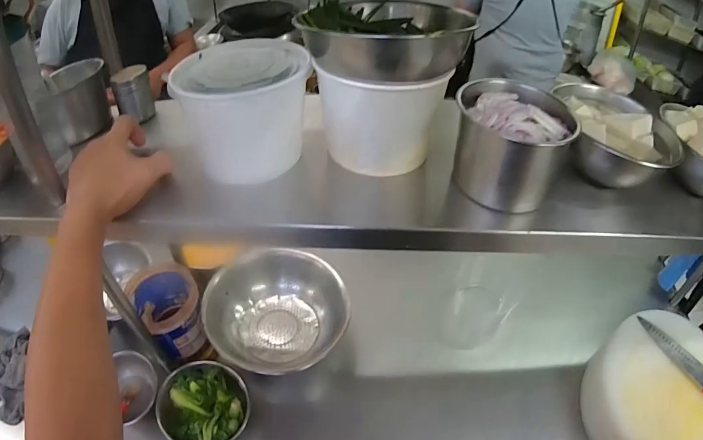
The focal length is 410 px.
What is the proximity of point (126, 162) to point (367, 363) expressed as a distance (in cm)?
58.4

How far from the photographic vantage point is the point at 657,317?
0.673 m

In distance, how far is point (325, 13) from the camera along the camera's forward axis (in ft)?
1.265

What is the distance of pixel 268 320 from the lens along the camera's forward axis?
2.473 feet

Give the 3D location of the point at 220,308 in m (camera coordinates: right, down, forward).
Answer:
(-0.237, 0.156, 0.702)

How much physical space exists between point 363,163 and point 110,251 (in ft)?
2.340

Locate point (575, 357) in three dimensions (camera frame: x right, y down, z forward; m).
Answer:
(0.472, 0.288, 0.742)

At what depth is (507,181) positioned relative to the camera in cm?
37.6

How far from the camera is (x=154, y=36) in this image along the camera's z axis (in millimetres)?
1162

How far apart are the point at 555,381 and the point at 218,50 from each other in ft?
2.631

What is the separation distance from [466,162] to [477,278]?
51.1cm

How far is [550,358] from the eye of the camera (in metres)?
0.756

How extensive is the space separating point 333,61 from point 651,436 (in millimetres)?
724

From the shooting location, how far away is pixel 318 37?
1.081 ft

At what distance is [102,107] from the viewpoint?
19.28 inches

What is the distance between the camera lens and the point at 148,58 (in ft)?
4.067

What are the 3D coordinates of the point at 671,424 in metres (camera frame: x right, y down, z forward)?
(0.536, 0.341, 0.469)
